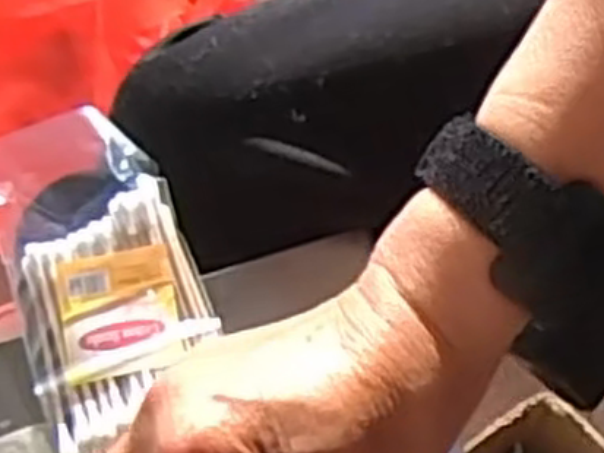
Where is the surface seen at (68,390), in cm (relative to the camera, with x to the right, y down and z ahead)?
(-7.8, 5.5, 37.0)

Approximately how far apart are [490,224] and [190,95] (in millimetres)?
144

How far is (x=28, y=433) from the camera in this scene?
1.218 feet

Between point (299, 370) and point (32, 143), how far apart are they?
0.156 m

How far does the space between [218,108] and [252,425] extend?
14.2cm

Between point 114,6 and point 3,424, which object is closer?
point 3,424

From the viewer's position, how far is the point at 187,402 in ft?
0.959

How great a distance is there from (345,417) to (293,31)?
0.157 metres

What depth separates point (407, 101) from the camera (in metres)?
0.372

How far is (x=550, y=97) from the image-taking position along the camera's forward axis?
28.9cm

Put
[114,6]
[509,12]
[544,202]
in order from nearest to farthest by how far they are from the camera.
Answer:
[544,202], [509,12], [114,6]

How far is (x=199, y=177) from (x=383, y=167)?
0.066 metres

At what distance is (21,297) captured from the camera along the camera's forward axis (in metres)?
0.386

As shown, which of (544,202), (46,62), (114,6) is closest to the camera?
(544,202)

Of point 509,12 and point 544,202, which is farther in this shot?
point 509,12

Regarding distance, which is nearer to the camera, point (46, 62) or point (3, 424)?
point (3, 424)

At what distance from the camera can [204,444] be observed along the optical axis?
0.921ft

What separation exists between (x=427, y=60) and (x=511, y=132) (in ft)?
0.275

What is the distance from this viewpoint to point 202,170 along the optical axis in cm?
39.2

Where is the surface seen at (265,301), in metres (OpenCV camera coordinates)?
(-0.013, 0.026, 0.387)

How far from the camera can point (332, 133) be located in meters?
0.377

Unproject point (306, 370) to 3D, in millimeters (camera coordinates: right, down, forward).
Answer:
(1, 38, 296)

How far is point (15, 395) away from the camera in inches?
14.81
